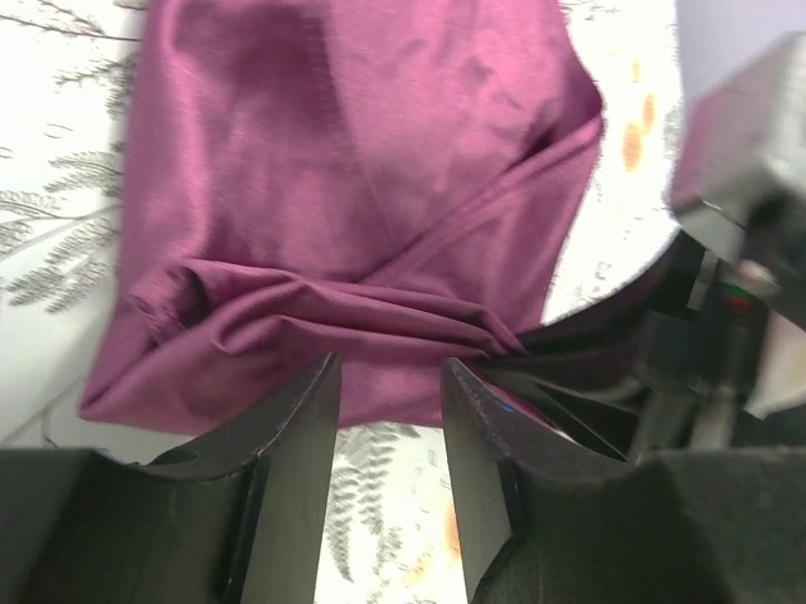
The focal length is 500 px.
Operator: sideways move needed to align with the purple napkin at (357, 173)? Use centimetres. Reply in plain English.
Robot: Seen from the wrist camera, the purple napkin at (357, 173) is offset from the fingertips by 1.3 cm left.
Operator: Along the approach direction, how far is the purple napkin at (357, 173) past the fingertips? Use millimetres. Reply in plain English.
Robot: The forward distance from the fingertips along the gripper's pointing direction to the purple napkin at (357, 173) is 74 mm.
